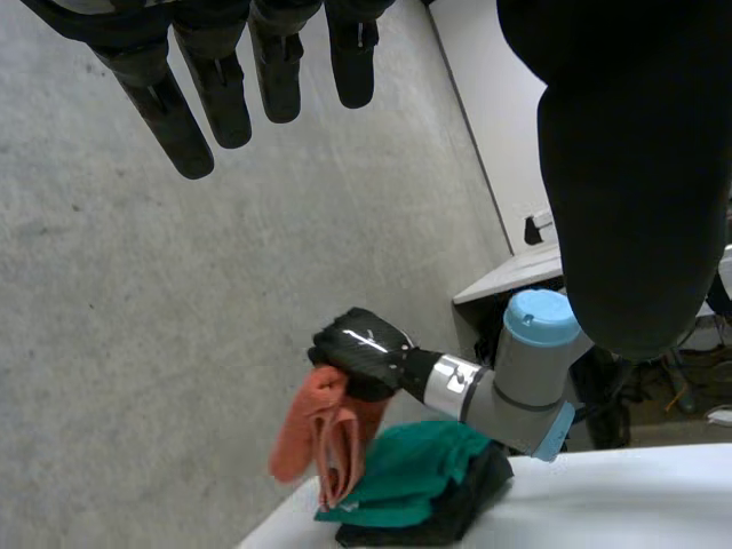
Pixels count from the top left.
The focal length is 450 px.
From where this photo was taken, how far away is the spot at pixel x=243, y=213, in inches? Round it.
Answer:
about 37 inches
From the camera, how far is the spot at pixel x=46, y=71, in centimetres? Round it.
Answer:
about 67 centimetres
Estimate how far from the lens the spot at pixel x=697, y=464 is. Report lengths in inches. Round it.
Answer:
about 21 inches
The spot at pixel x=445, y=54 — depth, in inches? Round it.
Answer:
about 96 inches
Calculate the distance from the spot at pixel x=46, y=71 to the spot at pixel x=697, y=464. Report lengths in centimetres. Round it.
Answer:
about 104 centimetres
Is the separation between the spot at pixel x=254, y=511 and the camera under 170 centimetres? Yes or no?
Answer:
yes
